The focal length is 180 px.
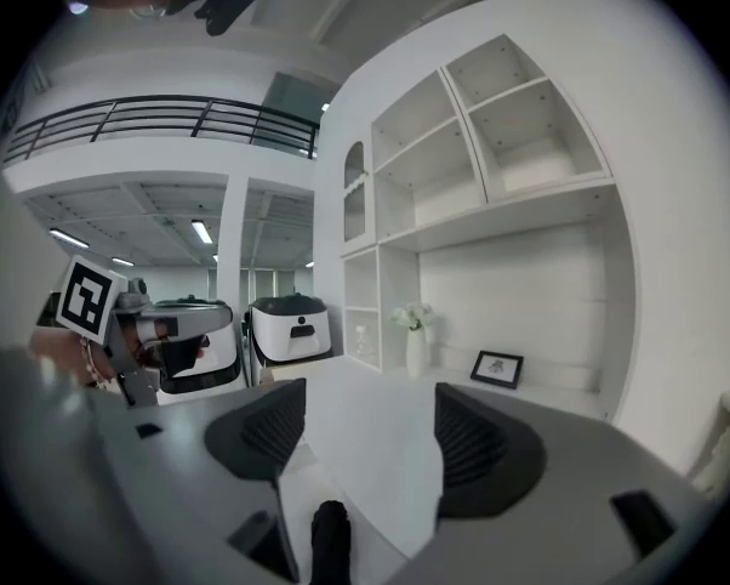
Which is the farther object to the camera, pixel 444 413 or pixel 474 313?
pixel 474 313

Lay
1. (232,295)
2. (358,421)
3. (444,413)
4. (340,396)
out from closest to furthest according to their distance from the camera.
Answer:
1. (444,413)
2. (358,421)
3. (340,396)
4. (232,295)

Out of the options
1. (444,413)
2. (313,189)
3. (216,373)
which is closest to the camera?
(444,413)

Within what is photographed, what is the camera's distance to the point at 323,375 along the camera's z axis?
67.3 cm

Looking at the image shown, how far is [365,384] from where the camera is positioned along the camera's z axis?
596 mm

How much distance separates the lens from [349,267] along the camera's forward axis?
916mm

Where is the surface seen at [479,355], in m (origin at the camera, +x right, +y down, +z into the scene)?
(0.404, 0.221, 0.565)

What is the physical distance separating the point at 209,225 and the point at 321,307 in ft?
11.033

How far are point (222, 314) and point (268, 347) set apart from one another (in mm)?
1016

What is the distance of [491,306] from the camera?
0.567 metres

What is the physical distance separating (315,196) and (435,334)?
2.013m

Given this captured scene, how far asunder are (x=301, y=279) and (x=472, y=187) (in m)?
5.987

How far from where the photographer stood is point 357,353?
0.866 meters

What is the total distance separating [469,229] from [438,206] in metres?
0.284

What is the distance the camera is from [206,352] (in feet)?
2.684

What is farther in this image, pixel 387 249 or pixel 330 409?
pixel 387 249

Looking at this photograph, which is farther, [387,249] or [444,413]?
[387,249]

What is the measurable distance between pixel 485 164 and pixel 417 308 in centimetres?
46.3

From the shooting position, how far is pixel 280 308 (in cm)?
110.7

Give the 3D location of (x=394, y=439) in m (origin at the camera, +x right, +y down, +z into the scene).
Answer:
(0.062, 0.313, 0.324)

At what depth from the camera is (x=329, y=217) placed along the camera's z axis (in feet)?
5.415

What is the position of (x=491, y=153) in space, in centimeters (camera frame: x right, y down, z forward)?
(40.3, -44.5, 42.8)

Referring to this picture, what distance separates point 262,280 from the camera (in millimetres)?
5705
